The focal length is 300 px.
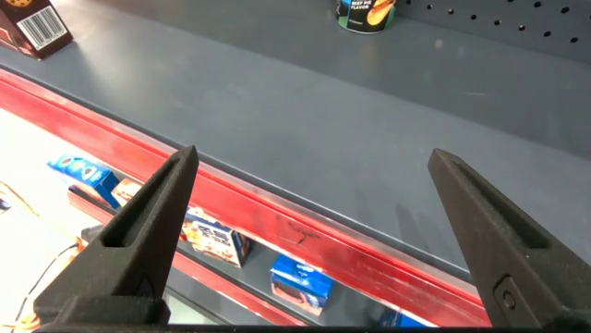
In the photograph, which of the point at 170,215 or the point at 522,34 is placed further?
the point at 522,34

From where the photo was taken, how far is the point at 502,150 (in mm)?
258

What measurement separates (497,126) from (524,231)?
0.759ft

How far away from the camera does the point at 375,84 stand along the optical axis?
0.300 metres

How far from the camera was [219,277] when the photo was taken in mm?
607

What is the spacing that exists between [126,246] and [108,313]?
0.023 meters

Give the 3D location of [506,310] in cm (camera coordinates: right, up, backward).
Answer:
(5.6, -3.8, -7.9)

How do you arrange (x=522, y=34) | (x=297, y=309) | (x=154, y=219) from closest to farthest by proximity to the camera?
(x=154, y=219)
(x=522, y=34)
(x=297, y=309)

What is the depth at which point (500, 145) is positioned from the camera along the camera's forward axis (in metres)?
0.260

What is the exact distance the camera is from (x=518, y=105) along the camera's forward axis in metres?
0.290

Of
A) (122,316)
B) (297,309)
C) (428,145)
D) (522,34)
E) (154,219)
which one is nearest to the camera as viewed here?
(122,316)

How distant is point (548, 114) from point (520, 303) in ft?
0.960

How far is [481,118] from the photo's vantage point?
0.278 metres

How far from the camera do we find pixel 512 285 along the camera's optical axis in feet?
0.251

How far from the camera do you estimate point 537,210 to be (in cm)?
22.8

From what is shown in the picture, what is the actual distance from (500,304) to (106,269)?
101mm

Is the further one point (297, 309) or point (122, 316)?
point (297, 309)

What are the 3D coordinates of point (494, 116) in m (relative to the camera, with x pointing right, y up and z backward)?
(0.188, 0.047, -0.280)

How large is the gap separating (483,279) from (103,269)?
0.103 meters

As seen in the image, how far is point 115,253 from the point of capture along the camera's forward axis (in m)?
0.072

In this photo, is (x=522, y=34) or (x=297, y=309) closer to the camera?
(x=522, y=34)

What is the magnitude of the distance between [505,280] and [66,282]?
107 mm

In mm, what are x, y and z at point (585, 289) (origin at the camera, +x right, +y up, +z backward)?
(65, -27, -66)
